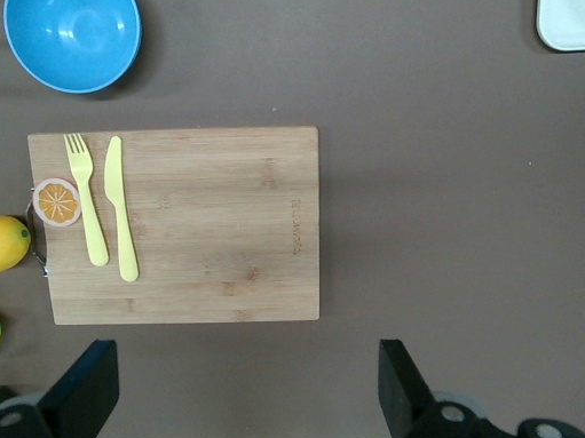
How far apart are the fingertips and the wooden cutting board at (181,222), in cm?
36.9 cm.
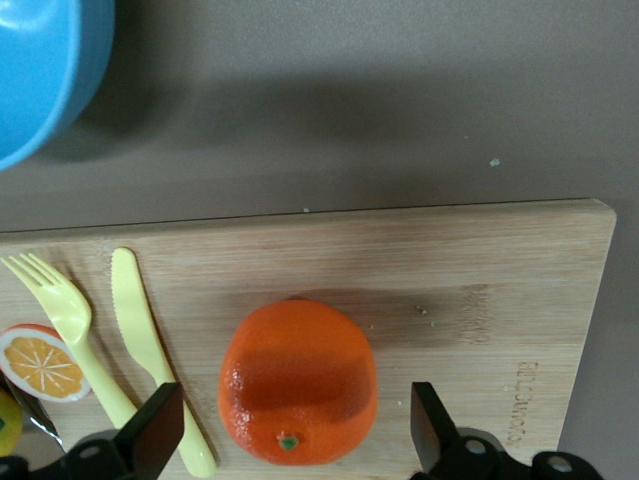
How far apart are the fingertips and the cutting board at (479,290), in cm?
9.6 cm.
